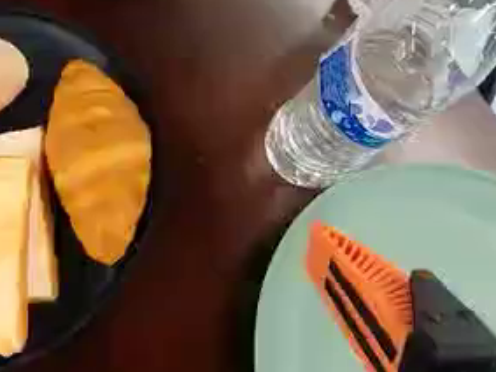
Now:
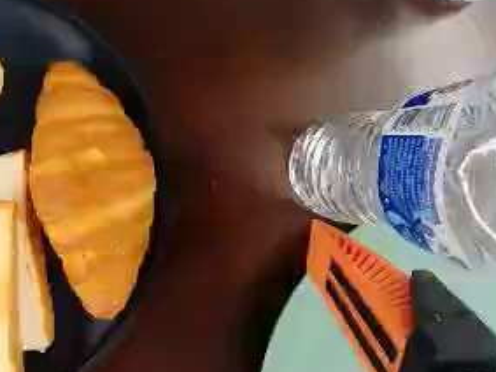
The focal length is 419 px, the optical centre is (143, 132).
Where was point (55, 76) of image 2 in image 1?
[71, 66]
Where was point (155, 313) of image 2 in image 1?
[153, 278]
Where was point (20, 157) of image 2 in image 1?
[38, 130]
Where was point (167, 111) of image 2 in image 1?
[160, 106]
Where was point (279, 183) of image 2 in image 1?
[258, 163]
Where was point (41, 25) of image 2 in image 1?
[60, 41]
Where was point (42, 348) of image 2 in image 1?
[47, 297]
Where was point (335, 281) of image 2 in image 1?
on the gripper
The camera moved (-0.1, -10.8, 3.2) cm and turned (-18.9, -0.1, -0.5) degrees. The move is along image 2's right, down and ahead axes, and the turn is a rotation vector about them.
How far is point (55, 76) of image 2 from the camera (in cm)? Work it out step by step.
Match in image 1: (71, 66)
Lens distortion: small
Without the rotation = (71, 66) rotated by (18.9, 0.1, 0.5) degrees = (65, -90)
Shift in y = -90 − 76 = -166 px
Pixels from centre = -90 − 132 = -222 px
Depth = (focal length × move down − pixels from centre × move ahead) / shift = (419 × (-10.8) − (-222) × 3.2) / (-166) = (-4525.2 − (-710.4)) / (-166) = -3814.8 / (-166) = 23.0 cm
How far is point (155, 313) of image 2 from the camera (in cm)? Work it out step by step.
Match in image 1: (153, 278)
Lens distortion: small
Without the rotation = (153, 278) rotated by (18.9, 0.1, 0.5) degrees = (153, 134)
Shift in y = 134 − 313 = -179 px
Pixels from centre = 134 − 132 = 2 px
Depth = (focal length × move down − pixels from centre × move ahead) / shift = (419 × (-10.8) − 2 × 3.2) / (-179) = (-4525.2 − 6.4) / (-179) = -4531.6 / (-179) = 25.3 cm
